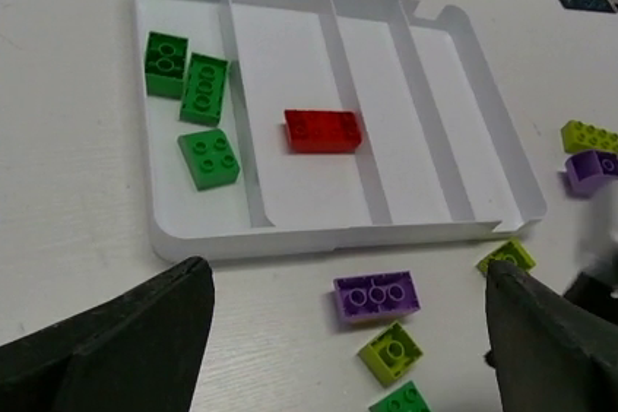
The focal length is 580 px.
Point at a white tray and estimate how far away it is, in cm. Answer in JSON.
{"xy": [349, 243], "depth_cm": 45.0}
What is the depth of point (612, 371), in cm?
7.5
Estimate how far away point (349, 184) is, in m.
0.491
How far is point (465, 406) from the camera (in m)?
0.433
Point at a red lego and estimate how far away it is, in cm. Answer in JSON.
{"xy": [322, 130], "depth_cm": 48.2}
